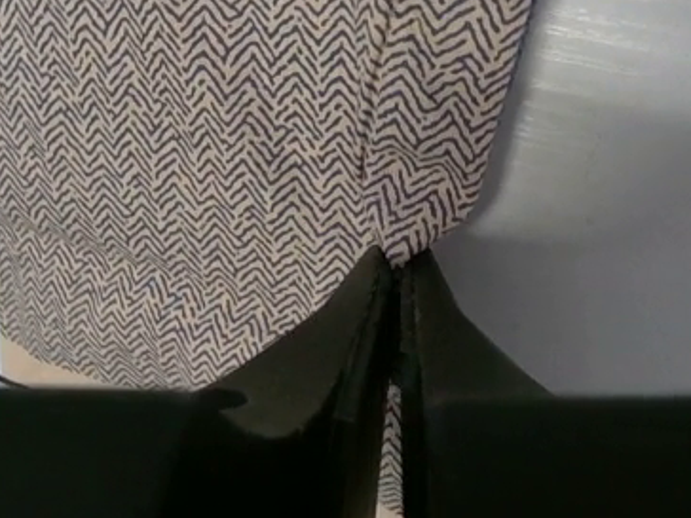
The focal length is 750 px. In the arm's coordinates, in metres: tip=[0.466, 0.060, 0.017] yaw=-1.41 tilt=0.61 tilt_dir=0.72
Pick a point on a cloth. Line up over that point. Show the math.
Cloth: at (204, 57)
Spot straight below the gripper: (400, 264)
Gap right in the picture ≈ -0.038 m
Gap up in the picture ≈ 0.040 m
Picture right, in the arm's axes = (cos(yaw), sin(yaw)) = (cos(-1.41), sin(-1.41)) = (0.160, -0.987)
Picture up, in the arm's axes = (-sin(yaw), cos(yaw)) = (0.987, 0.160)
Move = gap right × picture right + gap up × picture up = -0.038 × (0.160, -0.987) + 0.040 × (0.987, 0.160) = (0.033, 0.044) m
Target = tip + move = (0.466, 0.060) + (0.033, 0.044) = (0.499, 0.104) m
Length of the move = √(0.033² + 0.044²) = 0.055 m
Lined up before the move (within 0.02 m)? 0.055 ≥ 0.02, so no
